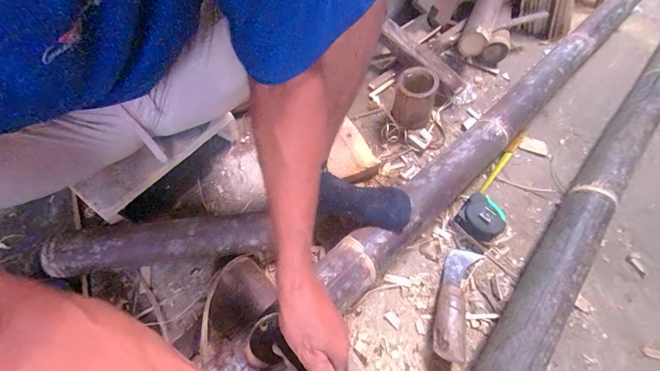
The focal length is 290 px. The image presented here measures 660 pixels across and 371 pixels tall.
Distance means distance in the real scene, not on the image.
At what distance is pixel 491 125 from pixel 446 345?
16.80 inches

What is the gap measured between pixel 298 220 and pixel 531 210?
53.1cm

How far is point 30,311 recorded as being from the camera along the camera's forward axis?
0.210 m

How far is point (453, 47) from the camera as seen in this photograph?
0.819m

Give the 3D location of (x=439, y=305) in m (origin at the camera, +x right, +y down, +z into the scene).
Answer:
(0.180, 0.198, 0.484)

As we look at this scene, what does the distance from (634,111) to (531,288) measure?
0.578m

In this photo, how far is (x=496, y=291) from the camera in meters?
0.519

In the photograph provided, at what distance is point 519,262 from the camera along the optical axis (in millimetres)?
549

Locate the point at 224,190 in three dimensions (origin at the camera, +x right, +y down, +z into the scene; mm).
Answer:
(-216, 10, 599)

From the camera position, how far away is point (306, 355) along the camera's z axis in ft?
0.999

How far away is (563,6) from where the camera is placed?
2.728ft

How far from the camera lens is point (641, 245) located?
56.8cm

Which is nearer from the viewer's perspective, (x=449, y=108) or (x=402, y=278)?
(x=402, y=278)

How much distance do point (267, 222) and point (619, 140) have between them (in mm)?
774

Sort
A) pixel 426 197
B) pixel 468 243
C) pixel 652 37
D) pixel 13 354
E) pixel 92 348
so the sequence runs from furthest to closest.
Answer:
pixel 652 37, pixel 468 243, pixel 426 197, pixel 92 348, pixel 13 354

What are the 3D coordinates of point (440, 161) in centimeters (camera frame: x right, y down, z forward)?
(20.6, -4.4, 54.6)

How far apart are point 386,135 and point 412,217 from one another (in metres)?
0.252

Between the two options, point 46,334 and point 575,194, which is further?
point 575,194

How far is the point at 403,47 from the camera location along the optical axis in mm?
739

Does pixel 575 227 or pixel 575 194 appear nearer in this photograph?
pixel 575 227

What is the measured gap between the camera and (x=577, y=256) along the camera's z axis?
18.69 inches

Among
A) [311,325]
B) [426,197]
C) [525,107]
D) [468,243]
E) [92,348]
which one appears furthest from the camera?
[525,107]

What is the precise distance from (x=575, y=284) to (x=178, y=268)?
645 mm
